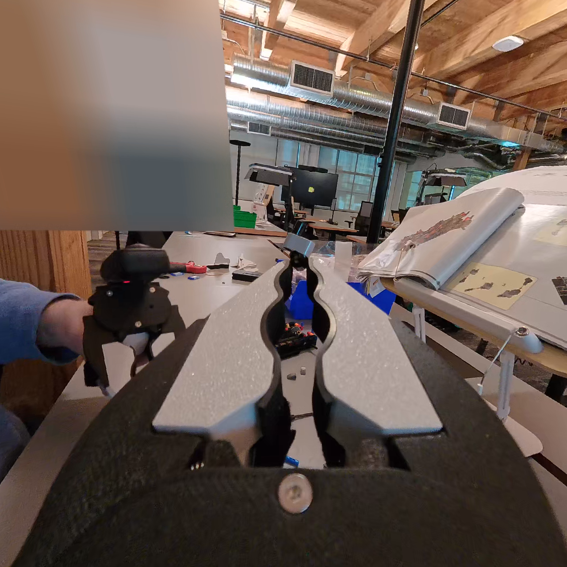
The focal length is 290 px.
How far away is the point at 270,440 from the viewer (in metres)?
0.337

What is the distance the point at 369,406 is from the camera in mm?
66

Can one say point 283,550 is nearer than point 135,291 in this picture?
Yes

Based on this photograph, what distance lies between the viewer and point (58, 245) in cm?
69.9

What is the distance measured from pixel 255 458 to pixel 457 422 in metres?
0.310

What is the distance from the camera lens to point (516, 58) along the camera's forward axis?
4282 millimetres

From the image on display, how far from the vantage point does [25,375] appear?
2.453 ft

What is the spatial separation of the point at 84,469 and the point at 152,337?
297mm

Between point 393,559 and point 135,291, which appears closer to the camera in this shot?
point 393,559

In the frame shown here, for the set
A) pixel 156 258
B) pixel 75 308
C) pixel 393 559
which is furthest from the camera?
pixel 75 308

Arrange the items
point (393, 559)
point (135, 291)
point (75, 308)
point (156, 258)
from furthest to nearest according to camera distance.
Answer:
1. point (75, 308)
2. point (135, 291)
3. point (156, 258)
4. point (393, 559)

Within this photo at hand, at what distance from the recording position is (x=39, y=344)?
36.8cm

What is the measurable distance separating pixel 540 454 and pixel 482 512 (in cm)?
48.1

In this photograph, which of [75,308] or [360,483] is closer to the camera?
[360,483]

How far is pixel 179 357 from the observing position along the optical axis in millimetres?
81

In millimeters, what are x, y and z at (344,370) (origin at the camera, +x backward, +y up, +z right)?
(-76, -23, 16)

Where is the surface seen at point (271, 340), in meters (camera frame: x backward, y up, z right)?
(-0.104, -0.020, -0.004)

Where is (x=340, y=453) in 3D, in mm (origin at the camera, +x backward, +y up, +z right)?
(-338, -201, 68)

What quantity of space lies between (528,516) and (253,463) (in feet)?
1.038

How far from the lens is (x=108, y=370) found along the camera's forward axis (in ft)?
0.928

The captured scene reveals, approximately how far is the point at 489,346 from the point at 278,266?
8.654 feet

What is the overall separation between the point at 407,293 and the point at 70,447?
18.34 inches

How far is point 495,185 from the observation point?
0.513m
